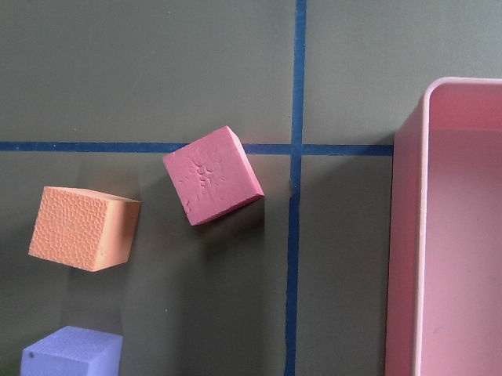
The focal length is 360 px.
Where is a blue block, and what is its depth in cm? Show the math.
Position in the image: (75, 352)
Edges: (23, 350), (120, 350)
Span in pixels = 120 - 23 = 97 px
Actual span ~ 8.1 cm
Distance from the camera = focal length * actual span / span in pixels = 360 * 8.1 / 97 = 30.1 cm
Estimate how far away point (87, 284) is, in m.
0.36
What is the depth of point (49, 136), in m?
0.37
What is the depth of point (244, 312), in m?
0.34
